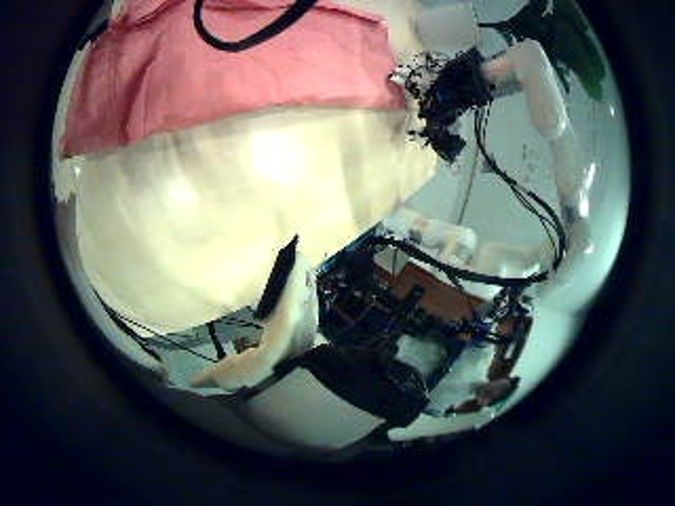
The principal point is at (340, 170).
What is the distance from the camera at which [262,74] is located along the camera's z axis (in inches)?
6.50

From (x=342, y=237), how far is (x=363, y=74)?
368mm

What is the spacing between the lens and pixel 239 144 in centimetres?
19.1

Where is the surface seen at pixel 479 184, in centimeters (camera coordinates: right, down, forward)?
(98.8, 9.6, 89.2)

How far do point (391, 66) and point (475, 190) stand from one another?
3.659ft

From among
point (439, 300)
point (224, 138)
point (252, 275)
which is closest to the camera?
point (224, 138)

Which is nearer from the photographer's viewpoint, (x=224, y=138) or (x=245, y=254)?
(x=224, y=138)

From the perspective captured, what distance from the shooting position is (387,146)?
15.86 inches

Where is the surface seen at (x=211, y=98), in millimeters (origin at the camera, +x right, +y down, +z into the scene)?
(-141, -80, 135)

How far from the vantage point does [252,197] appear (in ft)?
0.713

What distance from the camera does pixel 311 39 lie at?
19.4 cm

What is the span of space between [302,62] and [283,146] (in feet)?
0.417

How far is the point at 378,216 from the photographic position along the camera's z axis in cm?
45.6

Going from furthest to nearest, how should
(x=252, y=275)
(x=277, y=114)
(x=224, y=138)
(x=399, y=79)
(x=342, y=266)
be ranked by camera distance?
(x=342, y=266)
(x=399, y=79)
(x=252, y=275)
(x=277, y=114)
(x=224, y=138)

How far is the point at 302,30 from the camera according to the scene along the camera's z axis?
0.181m

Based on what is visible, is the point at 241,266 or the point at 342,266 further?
the point at 342,266

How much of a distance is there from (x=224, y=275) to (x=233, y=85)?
293mm

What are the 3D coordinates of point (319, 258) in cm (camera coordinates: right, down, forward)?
(-4.7, 20.3, 34.0)

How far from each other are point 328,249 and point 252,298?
0.665 ft

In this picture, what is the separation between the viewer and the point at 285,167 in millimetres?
244

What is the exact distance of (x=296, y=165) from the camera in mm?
254

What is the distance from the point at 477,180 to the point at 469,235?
81.7 cm

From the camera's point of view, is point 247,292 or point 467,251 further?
point 467,251
